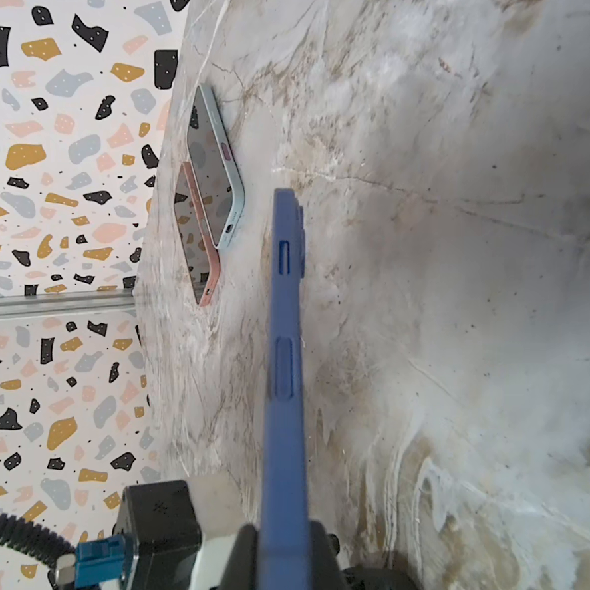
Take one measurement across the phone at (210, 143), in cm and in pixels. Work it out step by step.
Physical size ≈ 15.0 cm
Edges: (199, 85), (230, 241)
Apparent size = √((230 - 199)² + (241 - 85)²) = 159 px
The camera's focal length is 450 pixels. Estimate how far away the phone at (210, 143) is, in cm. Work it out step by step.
Distance = focal length × physical size / apparent size = 450 × 15.0 / 159 = 42.5 cm
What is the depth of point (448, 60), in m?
0.183
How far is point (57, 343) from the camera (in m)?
0.918
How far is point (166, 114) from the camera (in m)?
0.662
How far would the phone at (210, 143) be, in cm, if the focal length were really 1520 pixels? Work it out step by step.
Distance = focal length × physical size / apparent size = 1520 × 15.0 / 159 = 143.4 cm
